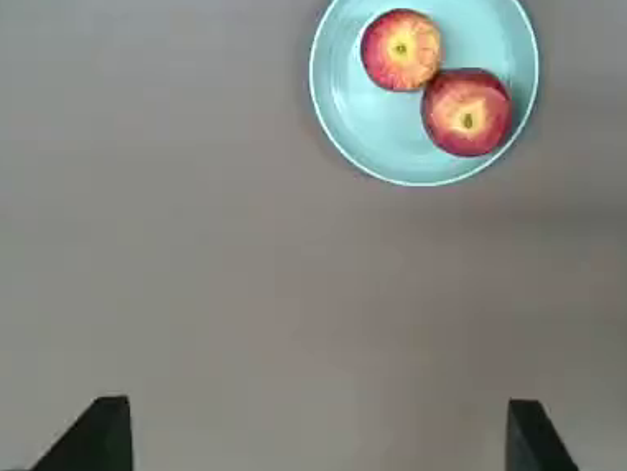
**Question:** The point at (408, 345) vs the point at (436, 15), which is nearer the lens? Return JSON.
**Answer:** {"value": "point at (436, 15)"}

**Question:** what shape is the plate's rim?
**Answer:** Round.

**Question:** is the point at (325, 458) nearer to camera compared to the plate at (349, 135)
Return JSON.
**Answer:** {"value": false}

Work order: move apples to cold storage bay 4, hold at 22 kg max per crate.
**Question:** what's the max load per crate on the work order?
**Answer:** 22 kg

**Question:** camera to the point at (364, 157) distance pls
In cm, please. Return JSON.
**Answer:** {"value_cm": 57.9}

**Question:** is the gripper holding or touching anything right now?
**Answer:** No, the jaws are open and empty.

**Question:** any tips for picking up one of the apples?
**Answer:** Grip gently around its sides to avoid bruising.

